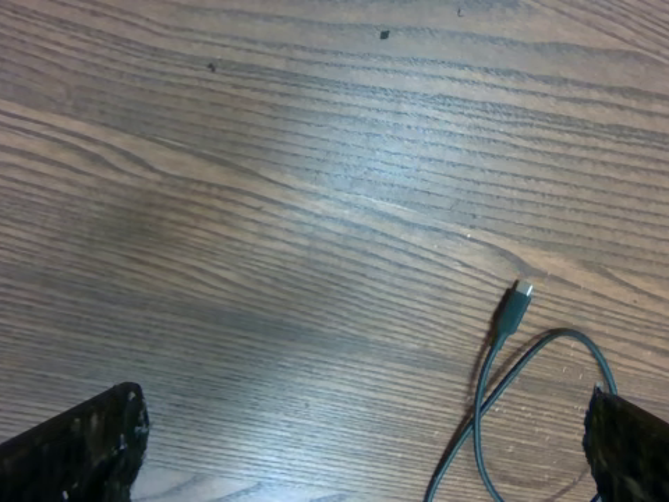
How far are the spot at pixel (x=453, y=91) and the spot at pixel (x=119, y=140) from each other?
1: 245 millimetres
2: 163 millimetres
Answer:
2: 163 millimetres
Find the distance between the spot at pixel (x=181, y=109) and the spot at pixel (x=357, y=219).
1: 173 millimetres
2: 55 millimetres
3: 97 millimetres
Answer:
3: 97 millimetres
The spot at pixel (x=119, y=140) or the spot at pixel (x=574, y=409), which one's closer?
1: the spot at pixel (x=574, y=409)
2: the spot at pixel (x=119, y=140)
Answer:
2: the spot at pixel (x=119, y=140)
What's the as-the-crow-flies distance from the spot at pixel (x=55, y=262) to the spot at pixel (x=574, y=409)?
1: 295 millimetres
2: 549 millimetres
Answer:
1: 295 millimetres
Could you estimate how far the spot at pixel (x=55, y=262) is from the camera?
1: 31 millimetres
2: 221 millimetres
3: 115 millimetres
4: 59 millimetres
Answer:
2: 221 millimetres
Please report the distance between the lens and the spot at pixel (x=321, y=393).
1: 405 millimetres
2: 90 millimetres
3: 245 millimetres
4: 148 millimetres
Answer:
3: 245 millimetres
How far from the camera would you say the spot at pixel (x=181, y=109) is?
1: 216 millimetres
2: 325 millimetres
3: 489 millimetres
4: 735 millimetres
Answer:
1: 216 millimetres
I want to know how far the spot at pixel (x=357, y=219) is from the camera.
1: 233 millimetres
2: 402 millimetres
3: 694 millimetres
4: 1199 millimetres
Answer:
1: 233 millimetres
